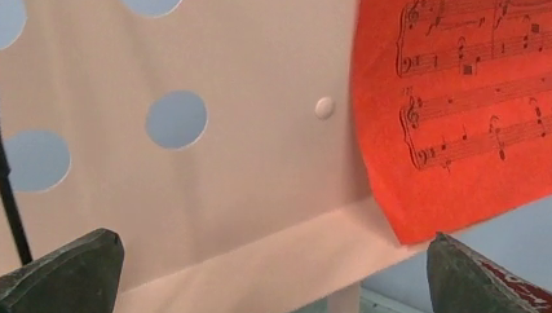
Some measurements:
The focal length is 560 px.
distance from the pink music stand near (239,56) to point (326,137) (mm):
47
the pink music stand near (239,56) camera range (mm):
174
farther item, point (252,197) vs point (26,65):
point (252,197)
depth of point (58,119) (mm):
158
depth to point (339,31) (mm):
186
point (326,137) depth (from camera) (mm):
202
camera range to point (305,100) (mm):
191
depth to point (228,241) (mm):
202
